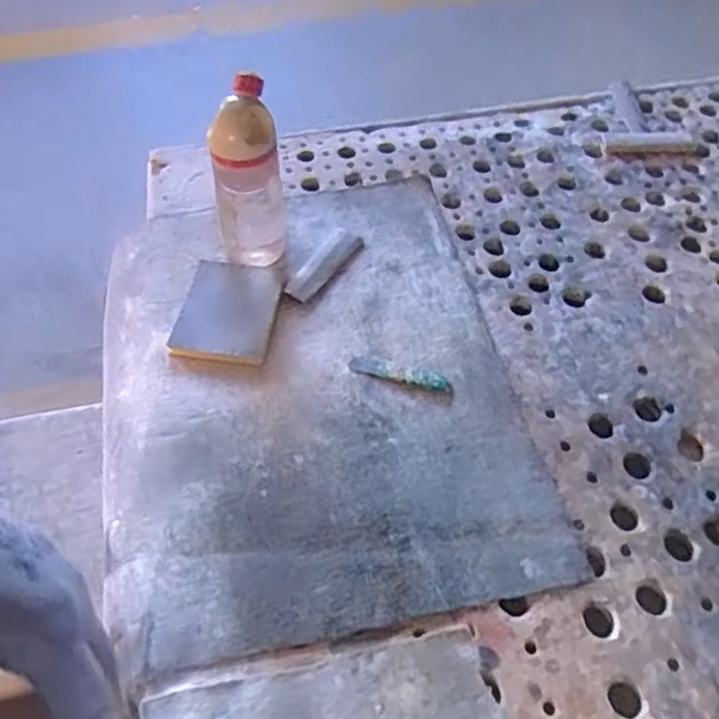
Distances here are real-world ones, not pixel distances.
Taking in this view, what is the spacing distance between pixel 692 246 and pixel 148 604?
67.5cm

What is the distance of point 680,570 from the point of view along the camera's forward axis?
1.986 feet

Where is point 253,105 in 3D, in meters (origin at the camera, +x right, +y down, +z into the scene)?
(-0.103, -0.249, 0.660)

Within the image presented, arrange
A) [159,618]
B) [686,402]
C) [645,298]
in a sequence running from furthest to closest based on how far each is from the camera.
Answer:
[645,298]
[686,402]
[159,618]

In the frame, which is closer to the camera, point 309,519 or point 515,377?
point 309,519

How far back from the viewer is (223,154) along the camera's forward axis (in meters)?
0.674

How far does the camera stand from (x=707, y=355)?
0.718 m

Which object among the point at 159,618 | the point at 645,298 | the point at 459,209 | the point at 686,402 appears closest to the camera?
the point at 159,618

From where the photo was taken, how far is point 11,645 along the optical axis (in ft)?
0.996

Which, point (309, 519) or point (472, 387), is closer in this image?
point (309, 519)

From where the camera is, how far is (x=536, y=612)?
0.586m

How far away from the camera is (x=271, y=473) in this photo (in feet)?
2.135

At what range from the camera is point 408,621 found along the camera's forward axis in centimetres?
58.1

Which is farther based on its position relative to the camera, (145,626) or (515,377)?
(515,377)

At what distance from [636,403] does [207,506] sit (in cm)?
40.8

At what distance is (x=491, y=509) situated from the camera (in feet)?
2.070

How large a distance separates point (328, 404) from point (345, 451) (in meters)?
0.054

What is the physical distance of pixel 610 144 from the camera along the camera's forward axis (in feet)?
3.022

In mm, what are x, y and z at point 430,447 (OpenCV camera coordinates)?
(64, 78, 663)

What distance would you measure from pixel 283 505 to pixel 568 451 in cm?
26.0

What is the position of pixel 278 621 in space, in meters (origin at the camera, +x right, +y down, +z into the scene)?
(-0.064, 0.200, 0.578)

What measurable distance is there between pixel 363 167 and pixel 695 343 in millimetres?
453

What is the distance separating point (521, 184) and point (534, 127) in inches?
5.21
